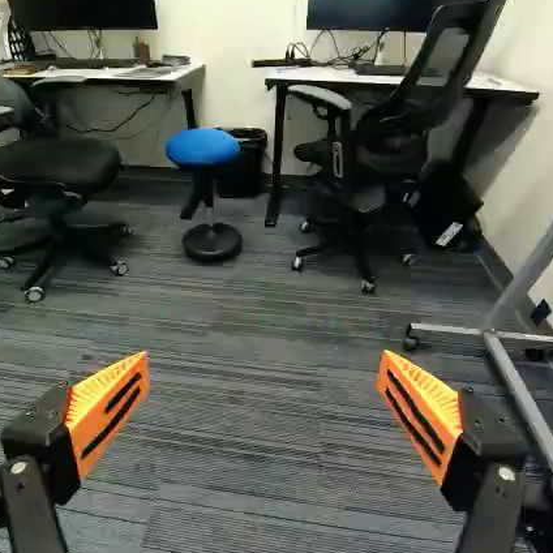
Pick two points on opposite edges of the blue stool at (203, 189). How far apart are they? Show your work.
True span ≈ 62.0 cm
Edge pixels: (202, 128), (206, 262)
Apparent span = √((206 - 202)² + (262 - 128)²) = 134 px
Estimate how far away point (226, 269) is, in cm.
161.9
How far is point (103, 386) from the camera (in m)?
0.143
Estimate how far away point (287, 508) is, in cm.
84.1
